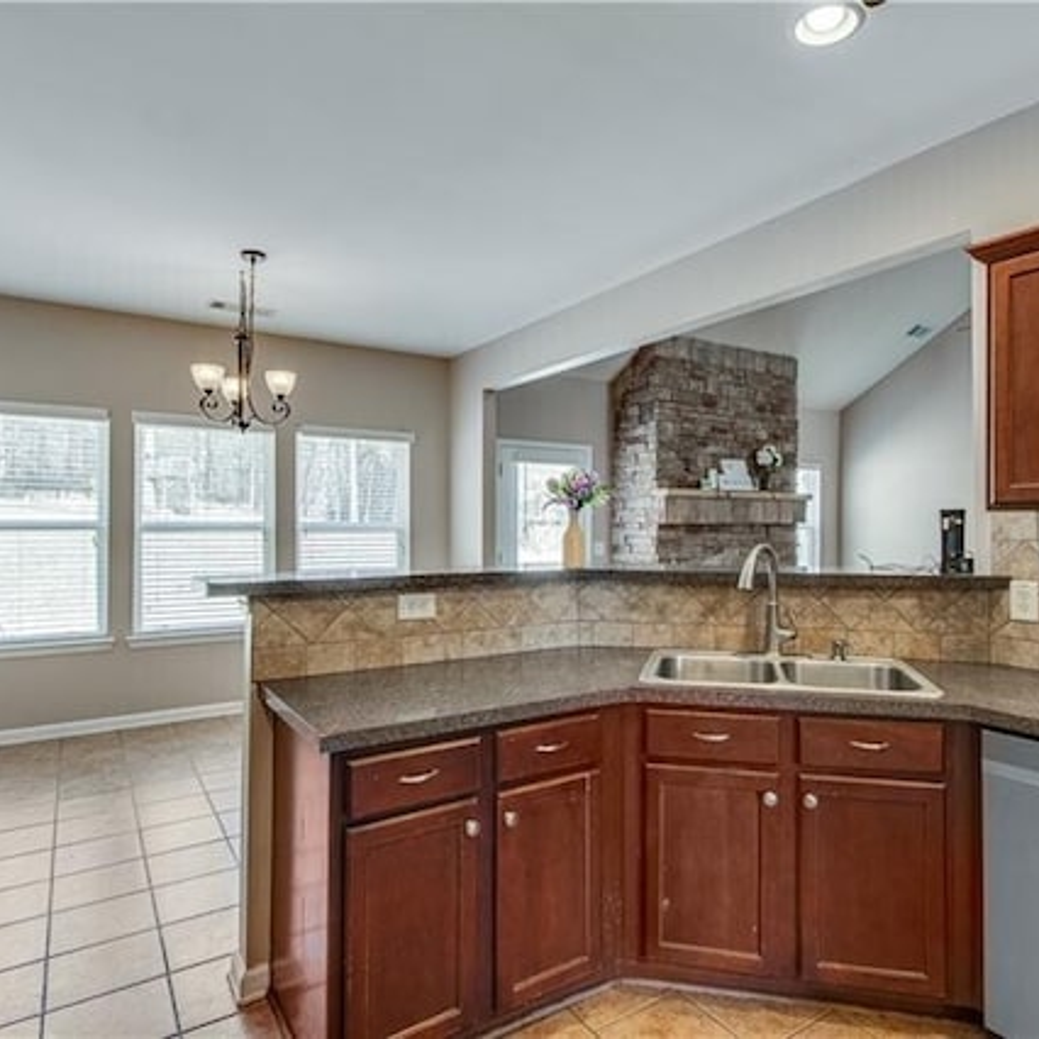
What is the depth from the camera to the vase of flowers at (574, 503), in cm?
285.0
